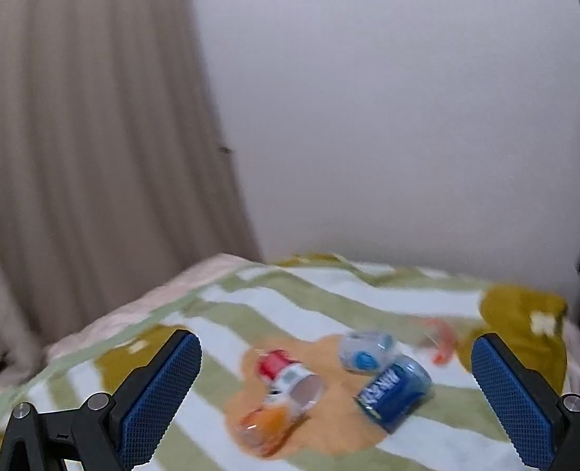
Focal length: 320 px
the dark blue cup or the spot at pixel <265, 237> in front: the dark blue cup
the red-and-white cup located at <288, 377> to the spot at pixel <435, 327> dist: 8.8 inches
